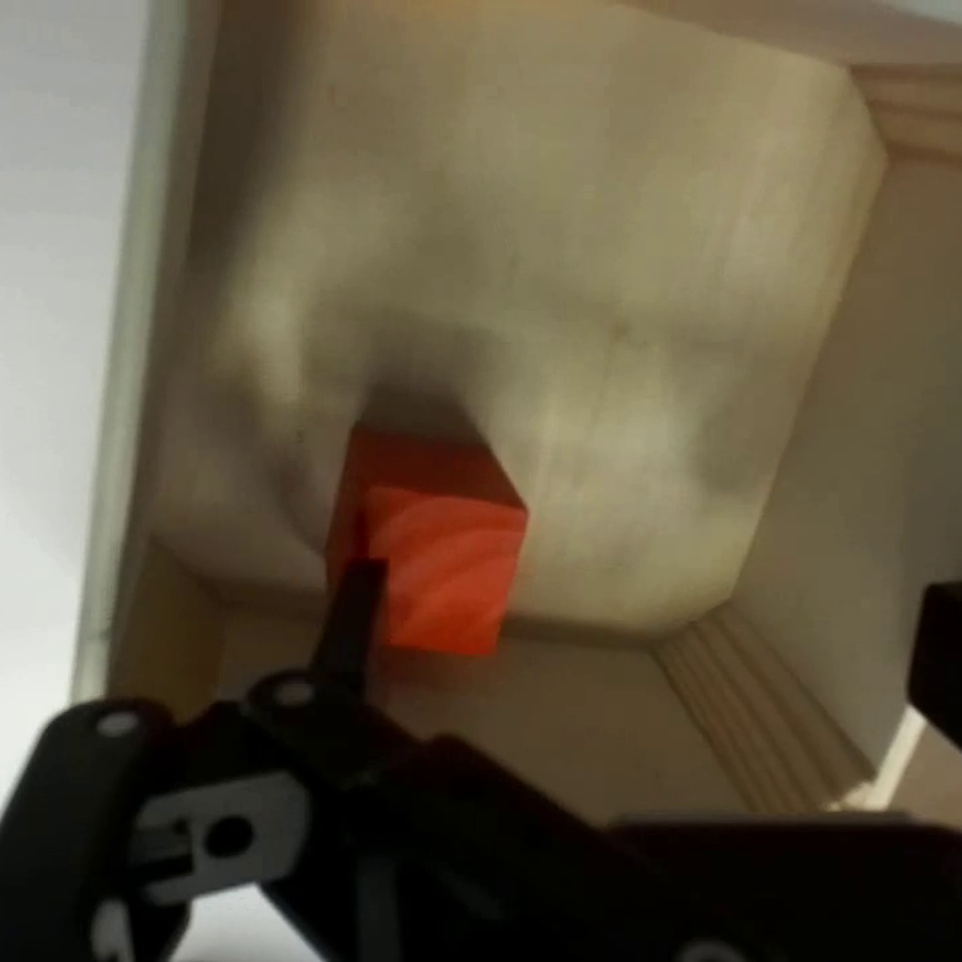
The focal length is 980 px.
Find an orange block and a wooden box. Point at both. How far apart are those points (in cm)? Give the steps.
Orange block: pixel (428, 503), depth ≈ 16.2 cm
Wooden box: pixel (706, 245), depth ≈ 18.7 cm
Difference across the image ≈ 7.1 cm
Depth difference = 18.7 − 16.2 = 2.5 cm
Total distance = √(difference across the image² + depth difference²) = √(7.1² + 2.5²) = 7.5 cm
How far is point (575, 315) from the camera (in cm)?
18.8
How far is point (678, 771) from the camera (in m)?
0.191
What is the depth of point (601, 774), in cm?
18.4
